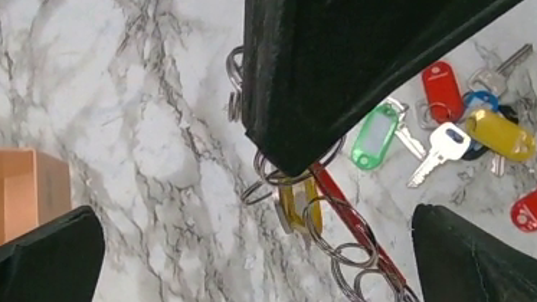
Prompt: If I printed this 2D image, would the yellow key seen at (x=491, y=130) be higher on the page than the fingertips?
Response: Yes

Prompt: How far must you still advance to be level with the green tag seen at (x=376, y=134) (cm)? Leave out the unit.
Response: 18.3

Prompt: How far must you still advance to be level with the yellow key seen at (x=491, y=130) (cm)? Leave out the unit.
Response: 16.7

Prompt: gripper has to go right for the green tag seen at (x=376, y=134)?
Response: Yes

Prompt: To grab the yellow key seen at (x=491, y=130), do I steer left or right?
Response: right

